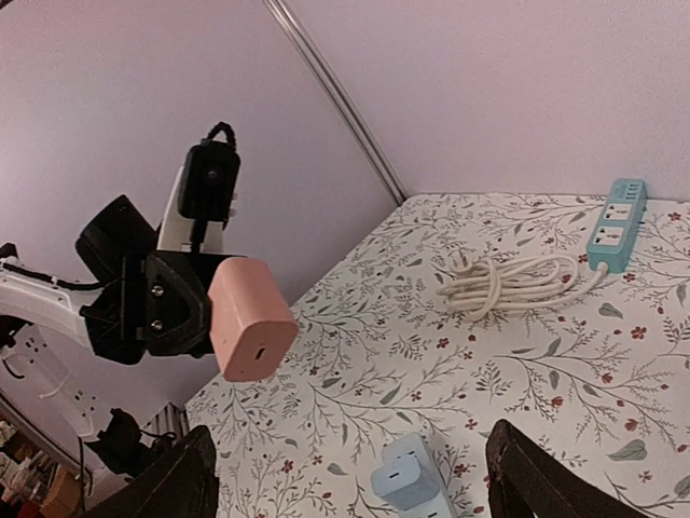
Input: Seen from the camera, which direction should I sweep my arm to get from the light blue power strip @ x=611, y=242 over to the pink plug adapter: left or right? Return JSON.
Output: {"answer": "left"}
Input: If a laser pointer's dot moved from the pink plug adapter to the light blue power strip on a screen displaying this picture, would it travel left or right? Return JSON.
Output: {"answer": "right"}
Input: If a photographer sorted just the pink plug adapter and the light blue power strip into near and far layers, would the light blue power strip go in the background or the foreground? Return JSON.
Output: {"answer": "the background"}
